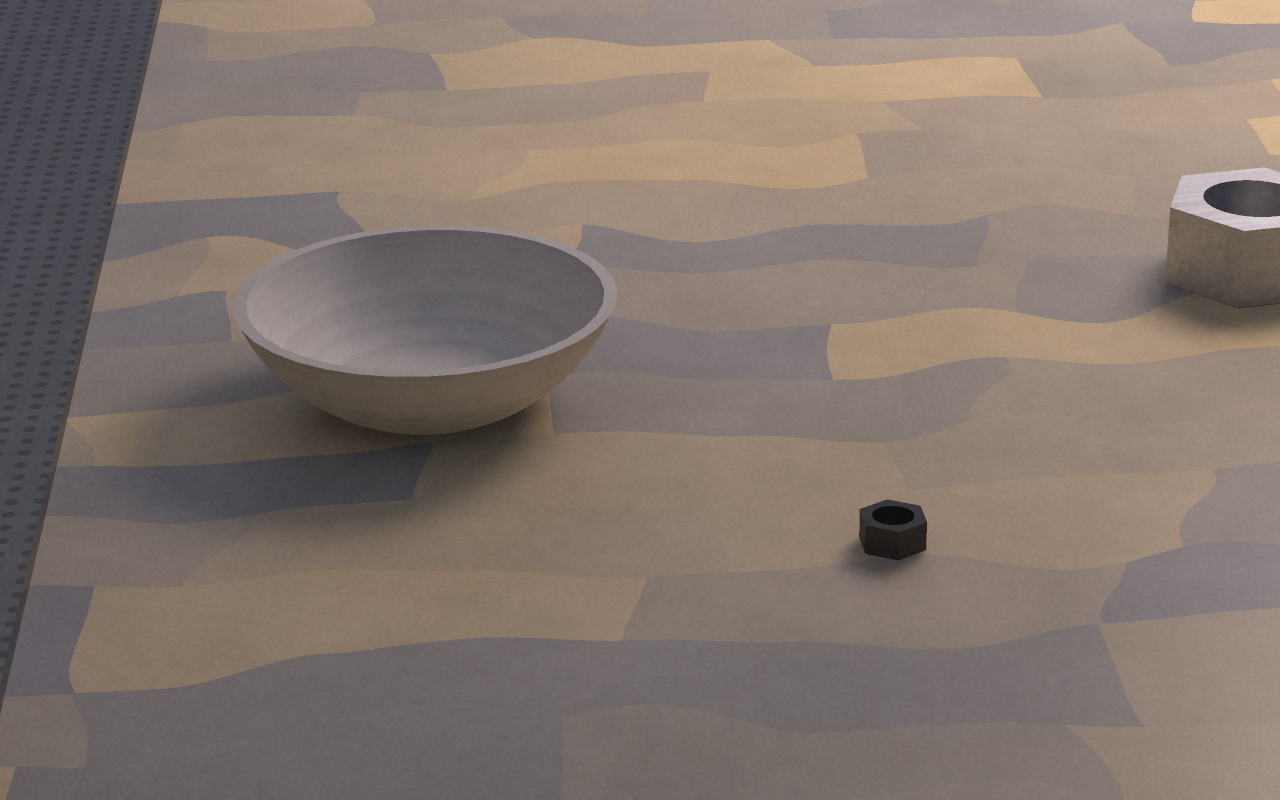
### the bowl or the nut seen at (893, 529) nearer to camera
Between the nut seen at (893, 529) and the bowl, the nearer to the camera turns out to be the nut.

### Would the nut seen at (893, 529) go between two walls 3 cm apart? Return a boolean.
true

